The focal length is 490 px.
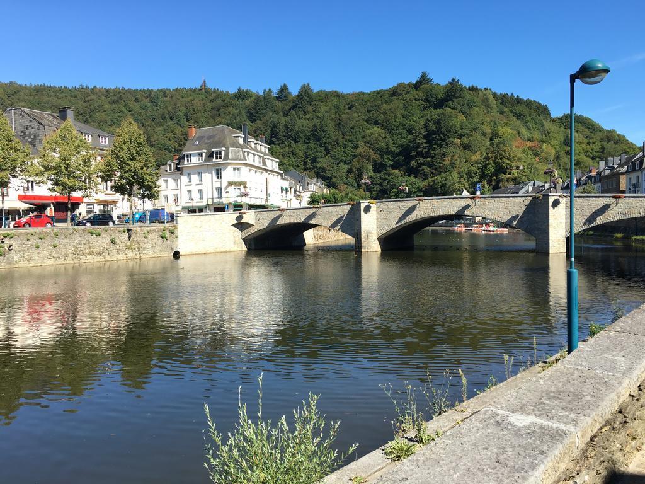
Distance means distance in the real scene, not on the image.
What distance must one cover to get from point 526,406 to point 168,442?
576 centimetres

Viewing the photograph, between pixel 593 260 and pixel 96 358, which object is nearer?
pixel 96 358

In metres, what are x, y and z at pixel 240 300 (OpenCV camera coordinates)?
(-3.59, 2.59, 21.80)

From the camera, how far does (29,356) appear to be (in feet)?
43.4

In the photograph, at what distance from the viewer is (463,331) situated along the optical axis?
15.0 meters

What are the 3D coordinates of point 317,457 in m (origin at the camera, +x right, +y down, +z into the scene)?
(-0.05, 2.38, 5.45)

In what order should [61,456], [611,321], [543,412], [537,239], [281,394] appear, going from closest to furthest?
[543,412] < [61,456] < [281,394] < [611,321] < [537,239]

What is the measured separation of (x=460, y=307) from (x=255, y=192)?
155ft

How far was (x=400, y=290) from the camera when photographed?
23609mm

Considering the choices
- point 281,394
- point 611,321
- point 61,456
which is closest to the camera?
point 61,456

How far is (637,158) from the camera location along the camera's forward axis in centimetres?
6806

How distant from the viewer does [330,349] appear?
528 inches

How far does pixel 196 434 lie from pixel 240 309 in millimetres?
11550

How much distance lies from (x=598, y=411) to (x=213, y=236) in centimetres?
4650

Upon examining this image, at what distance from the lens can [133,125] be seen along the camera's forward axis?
47.7m

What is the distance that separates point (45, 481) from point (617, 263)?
35455mm

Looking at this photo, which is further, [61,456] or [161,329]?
[161,329]

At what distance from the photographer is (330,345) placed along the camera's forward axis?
45.5 ft

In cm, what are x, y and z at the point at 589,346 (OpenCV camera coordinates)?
(362, 141, 671)

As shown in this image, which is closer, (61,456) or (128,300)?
(61,456)

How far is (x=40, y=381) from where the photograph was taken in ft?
36.9

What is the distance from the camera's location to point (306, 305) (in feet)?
66.6

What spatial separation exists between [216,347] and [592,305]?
13.9 metres
